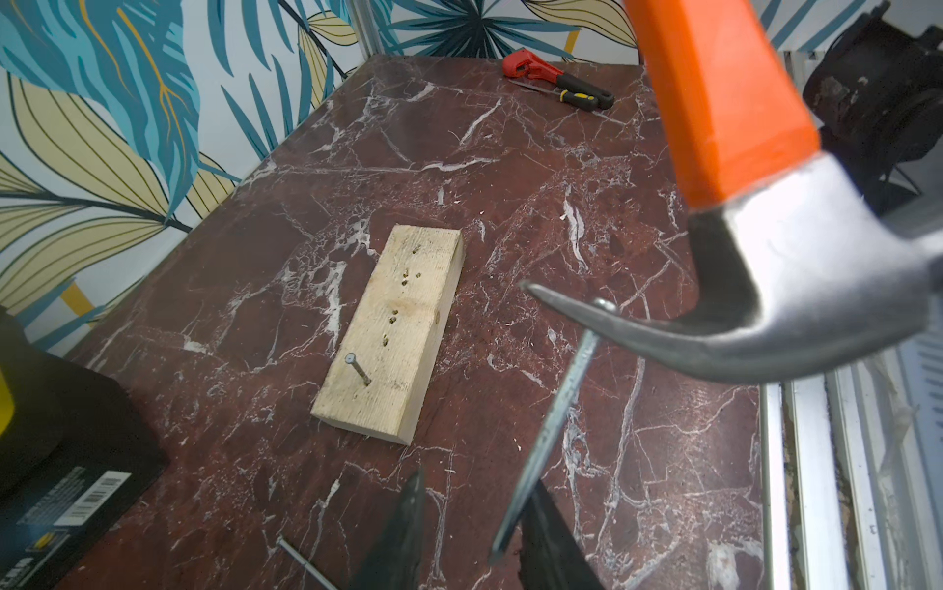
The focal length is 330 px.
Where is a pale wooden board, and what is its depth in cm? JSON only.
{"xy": [424, 252], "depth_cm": 34.8}
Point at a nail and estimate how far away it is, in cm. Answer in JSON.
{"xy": [351, 357], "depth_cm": 24.4}
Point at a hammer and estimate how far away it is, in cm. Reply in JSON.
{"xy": [817, 281], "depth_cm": 6.5}
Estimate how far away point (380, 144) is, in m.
0.54
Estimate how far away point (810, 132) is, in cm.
6.7
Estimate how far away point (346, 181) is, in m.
0.50
